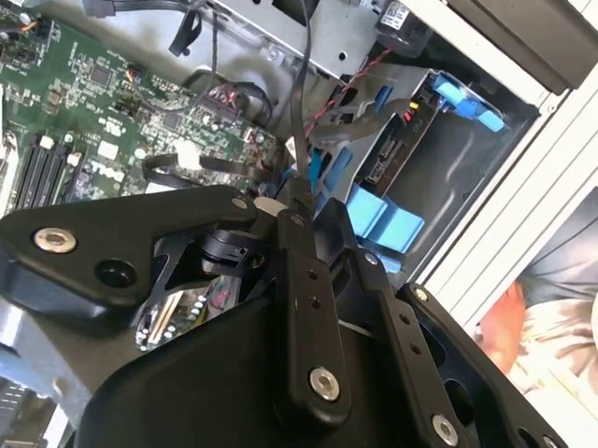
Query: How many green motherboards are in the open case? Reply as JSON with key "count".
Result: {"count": 1}
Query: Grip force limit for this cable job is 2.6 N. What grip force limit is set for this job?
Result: The grip force limit is 2.6 N.
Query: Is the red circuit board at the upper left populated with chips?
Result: It has chips, but the board is green.
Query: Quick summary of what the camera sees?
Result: A black robotic gripper is reaching into an open computer case with a circuit board, cables and blue plastic parts inside.
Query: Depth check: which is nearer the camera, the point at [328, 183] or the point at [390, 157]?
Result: point at [390, 157]
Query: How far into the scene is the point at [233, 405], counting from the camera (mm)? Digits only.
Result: 61
